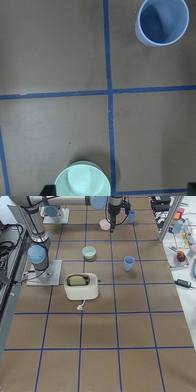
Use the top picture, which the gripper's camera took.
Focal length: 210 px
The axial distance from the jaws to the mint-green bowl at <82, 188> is 317 millimeters.
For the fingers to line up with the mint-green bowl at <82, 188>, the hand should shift 64 millimeters to the left.
